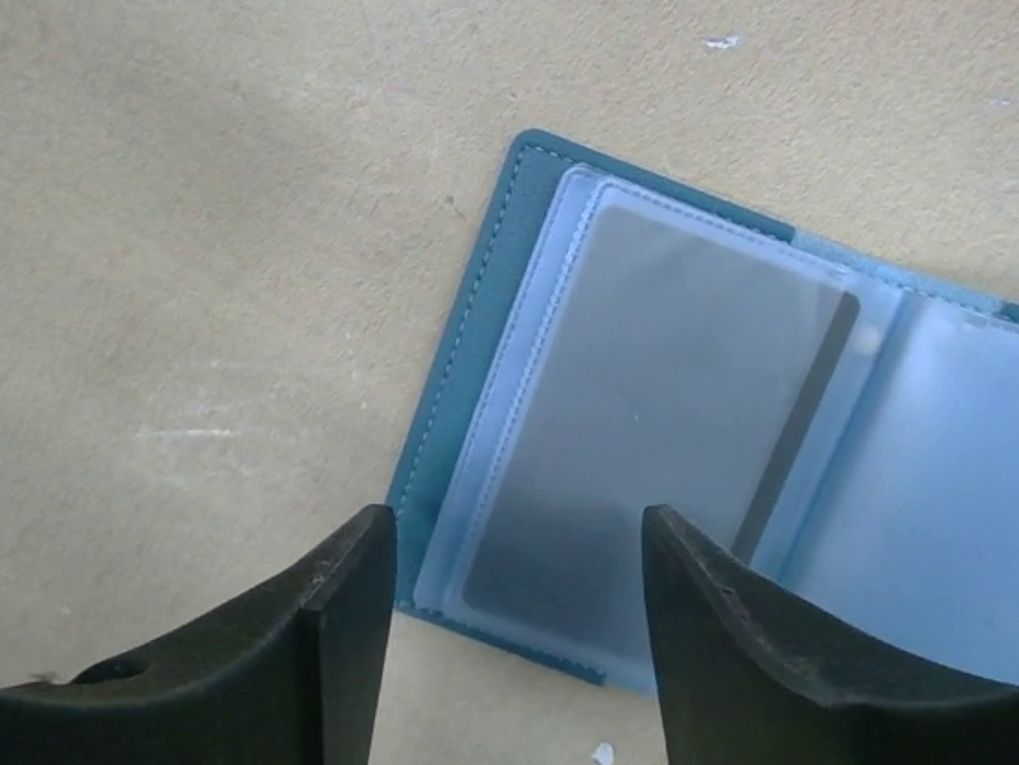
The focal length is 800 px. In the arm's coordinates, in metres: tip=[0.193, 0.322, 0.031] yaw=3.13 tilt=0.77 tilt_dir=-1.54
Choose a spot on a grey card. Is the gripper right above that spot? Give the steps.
Grey card: at (652, 409)
Going straight down, the gripper lands at: (522, 499)
Gap right in the picture ≈ 0.027 m
Gap up in the picture ≈ 0.019 m
Picture right, in the arm's axes = (cos(yaw), sin(yaw)) = (cos(3.13), sin(3.13)) = (-1.000, 0.012)
Picture up, in the arm's axes = (-sin(yaw), cos(yaw)) = (-0.012, -1.000)
Move = gap right × picture right + gap up × picture up = 0.027 × (-1.000, 0.012) + 0.019 × (-0.012, -1.000) = (-0.027, -0.019) m
New position = tip + move = (0.193, 0.322) + (-0.027, -0.019) = (0.166, 0.303) m
Length of the move = √((-0.027)² + (-0.019)²) = 0.033 m
Lined up (within 0.02 m)? 0.033 ≥ 0.02, so no
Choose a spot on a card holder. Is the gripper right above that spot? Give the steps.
Card holder: at (854, 464)
Going straight down, the gripper lands at: (522, 499)
Gap right in the picture ≈ 0.069 m
Gap up in the picture ≈ 0.009 m
Picture right, in the arm's axes = (cos(yaw), sin(yaw)) = (cos(3.13), sin(3.13)) = (-1.000, 0.012)
Picture up, in the arm's axes = (-sin(yaw), cos(yaw)) = (-0.012, -1.000)
Move = gap right × picture right + gap up × picture up = 0.069 × (-1.000, 0.012) + 0.009 × (-0.012, -1.000) = (-0.069, -0.008) m
New position = tip + move = (0.193, 0.322) + (-0.069, -0.008) = (0.124, 0.314) m
Length of the move = √((-0.069)² + (-0.008)²) = 0.069 m
Lined up (within 0.02 m)? 0.069 ≥ 0.02, so no
